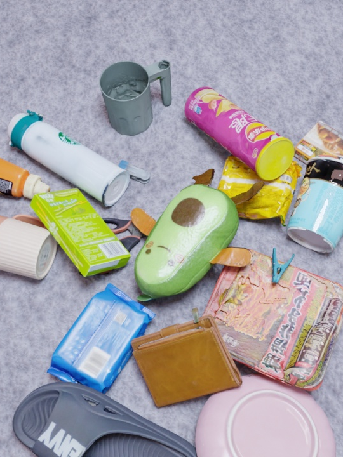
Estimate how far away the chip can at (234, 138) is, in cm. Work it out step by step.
Opposite edges: (192, 92), (287, 169)
Real size parallel to the image plane ≈ 19.8 cm
Apparent size = sqrt((287 - 192)^2 + (169 - 92)^2) = 122 px
Focal length ≈ 580 px
Distance from the camera = focal length * real size / apparent size = 580 * 19.8 / 122 = 94.1 cm
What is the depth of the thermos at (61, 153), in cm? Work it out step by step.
Opposite edges: (9, 121), (123, 194)
Real size parallel to the image plane ≈ 22.6 cm
Apparent size = sqrt((123 - 9)^2 + (194 - 121)^2) = 135 px
Distance from the camera = focal length * real size / apparent size = 580 * 22.6 / 135 = 97.1 cm
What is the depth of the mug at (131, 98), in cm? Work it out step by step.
Opposite edges: (131, 61), (131, 136)
Real size parallel to the image plane ≈ 12.7 cm
Apparent size = 136 - 61 = 75 px
Distance from the camera = focal length * real size / apparent size = 580 * 12.7 / 75 = 98.2 cm
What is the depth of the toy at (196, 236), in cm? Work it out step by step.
Opposite edges: (138, 299), (262, 181)
Real size parallel to the image plane ≈ 25.7 cm
Apparent size = sqrt((262 - 138)^2 + (299 - 181)^2) = 171 px
Distance from the camera = focal length * real size / apparent size = 580 * 25.7 / 171 = 87.2 cm
